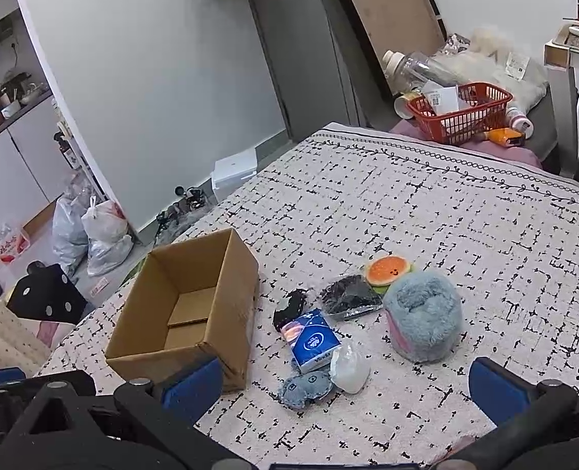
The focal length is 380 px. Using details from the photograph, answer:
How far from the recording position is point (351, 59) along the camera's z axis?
83.5cm

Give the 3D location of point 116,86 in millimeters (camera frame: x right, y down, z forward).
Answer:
(-676, -572, 1286)

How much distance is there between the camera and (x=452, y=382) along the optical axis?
329 mm

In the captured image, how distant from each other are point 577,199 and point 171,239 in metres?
1.25

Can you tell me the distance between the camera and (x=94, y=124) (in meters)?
1.28

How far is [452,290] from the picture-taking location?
34.4cm

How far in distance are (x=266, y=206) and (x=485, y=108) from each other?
0.45 meters

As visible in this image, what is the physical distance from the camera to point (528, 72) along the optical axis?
31.05 inches

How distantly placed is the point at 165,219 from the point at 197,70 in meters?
0.62

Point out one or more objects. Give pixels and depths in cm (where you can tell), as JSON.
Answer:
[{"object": "blue tissue pack", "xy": [314, 343], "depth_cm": 39.2}, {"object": "empty open cardboard box", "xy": [185, 313], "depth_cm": 53.9}, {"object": "orange round squishy", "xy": [388, 270]}, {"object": "fluffy blue-grey plush", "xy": [422, 316], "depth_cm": 33.7}]

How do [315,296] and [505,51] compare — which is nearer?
[315,296]

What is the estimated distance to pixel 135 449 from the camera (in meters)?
0.06

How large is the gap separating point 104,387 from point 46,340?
781mm

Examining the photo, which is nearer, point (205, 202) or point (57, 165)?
point (205, 202)

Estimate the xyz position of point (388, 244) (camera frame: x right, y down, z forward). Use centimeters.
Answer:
(13.6, 1.2, 51.8)

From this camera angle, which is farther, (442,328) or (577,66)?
(577,66)

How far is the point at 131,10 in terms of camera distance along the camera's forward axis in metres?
1.20

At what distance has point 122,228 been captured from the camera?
1.50 meters
